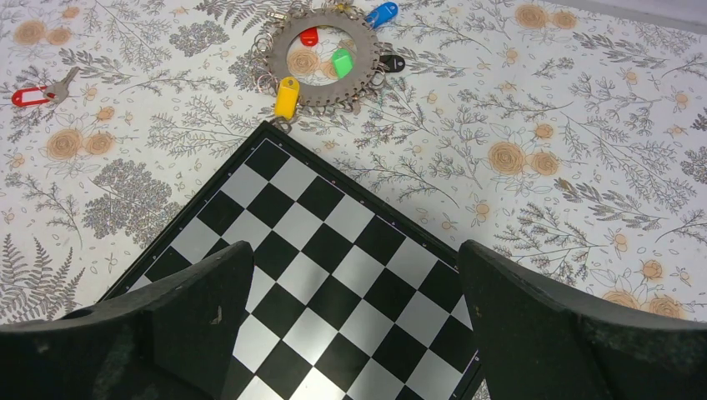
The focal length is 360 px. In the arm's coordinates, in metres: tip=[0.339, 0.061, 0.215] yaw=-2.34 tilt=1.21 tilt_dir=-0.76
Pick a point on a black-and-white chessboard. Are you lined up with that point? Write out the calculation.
Black-and-white chessboard: pixel (334, 275)
Spot straight below the gripper: (363, 293)
Offset right in the image ~ -0.027 m
Offset up in the image ~ 0.017 m
Image right, in the arm's axes = (cos(yaw), sin(yaw)) = (cos(-2.34), sin(-2.34)) = (-0.696, -0.718)
Image up, in the arm's axes = (-sin(yaw), cos(yaw)) = (0.718, -0.696)
Move = offset right * image right + offset up * image up = -0.027 * (-0.696, -0.718) + 0.017 * (0.718, -0.696) = (0.031, 0.008) m
New position = tip + move = (0.339, 0.061) + (0.031, 0.008) = (0.370, 0.069) m
Length of the move = sqrt(0.031**2 + 0.008**2) = 0.032 m
Lined up (within 0.02 m)? 0.032 >= 0.02, so no
